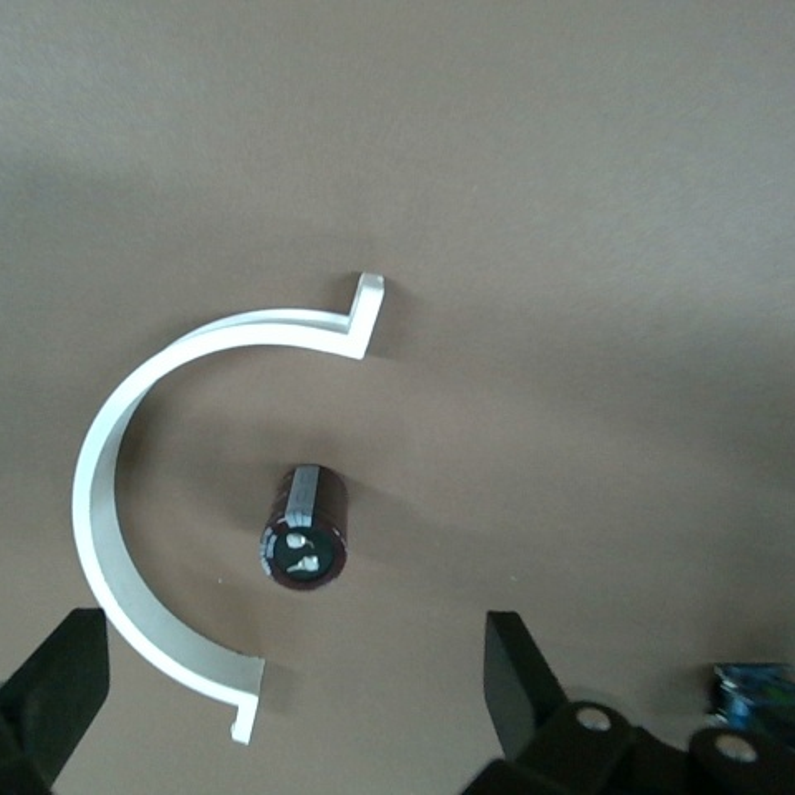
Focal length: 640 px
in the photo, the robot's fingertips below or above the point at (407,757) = Above.
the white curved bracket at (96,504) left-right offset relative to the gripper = 0.082 m to the left.
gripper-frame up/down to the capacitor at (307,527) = 0.017 m up.
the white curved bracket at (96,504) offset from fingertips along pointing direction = 0.083 m.
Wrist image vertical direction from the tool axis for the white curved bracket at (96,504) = Up.
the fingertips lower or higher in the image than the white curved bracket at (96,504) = Lower.
